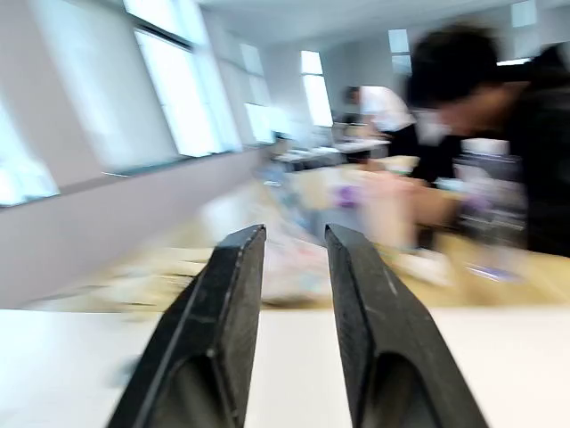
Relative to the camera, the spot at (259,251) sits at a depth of 0.087m.
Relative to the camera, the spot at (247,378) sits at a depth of 0.069m.
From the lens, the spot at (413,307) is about 0.061m away.
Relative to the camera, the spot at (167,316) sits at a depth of 0.059m.
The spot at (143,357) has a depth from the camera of 0.054m.
